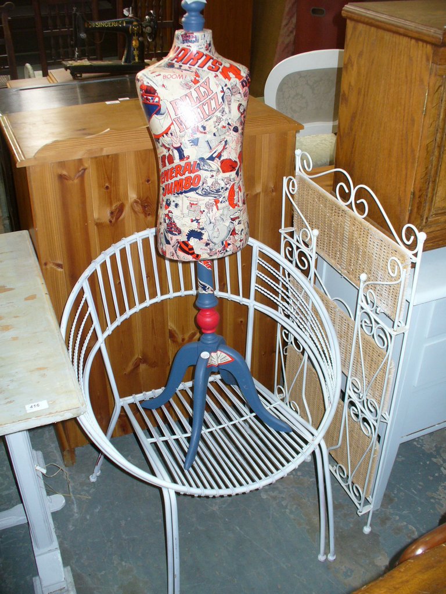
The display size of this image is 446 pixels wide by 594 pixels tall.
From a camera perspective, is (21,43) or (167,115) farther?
(21,43)

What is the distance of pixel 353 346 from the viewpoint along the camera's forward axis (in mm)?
1480

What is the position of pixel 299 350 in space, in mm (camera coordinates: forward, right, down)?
(1843, 235, 162)

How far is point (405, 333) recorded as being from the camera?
52.6 inches

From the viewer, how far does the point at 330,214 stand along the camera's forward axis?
1.49 m

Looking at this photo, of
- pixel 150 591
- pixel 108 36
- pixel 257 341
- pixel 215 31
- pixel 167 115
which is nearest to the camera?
pixel 167 115

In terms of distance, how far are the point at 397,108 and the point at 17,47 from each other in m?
4.56

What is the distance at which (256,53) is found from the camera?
3.70 m

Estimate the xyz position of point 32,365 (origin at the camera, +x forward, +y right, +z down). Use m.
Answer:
(1.17, -0.37, 0.13)

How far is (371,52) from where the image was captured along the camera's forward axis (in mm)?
1354

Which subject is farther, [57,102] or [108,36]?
[108,36]

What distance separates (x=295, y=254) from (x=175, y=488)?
2.40 ft

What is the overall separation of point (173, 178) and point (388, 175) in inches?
20.4

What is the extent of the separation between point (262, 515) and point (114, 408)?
1.68ft

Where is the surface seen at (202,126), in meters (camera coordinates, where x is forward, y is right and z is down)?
(1.12, -0.04, -0.32)

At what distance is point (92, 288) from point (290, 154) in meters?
0.64

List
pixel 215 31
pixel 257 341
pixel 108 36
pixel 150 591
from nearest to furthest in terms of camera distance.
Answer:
pixel 150 591, pixel 257 341, pixel 215 31, pixel 108 36

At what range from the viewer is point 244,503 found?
1.72 m

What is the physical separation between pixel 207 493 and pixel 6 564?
634mm

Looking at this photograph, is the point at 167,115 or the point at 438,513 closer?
the point at 167,115

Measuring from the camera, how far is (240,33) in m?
3.57

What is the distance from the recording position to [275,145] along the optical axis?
1587 millimetres

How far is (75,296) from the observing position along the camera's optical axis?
1387 mm
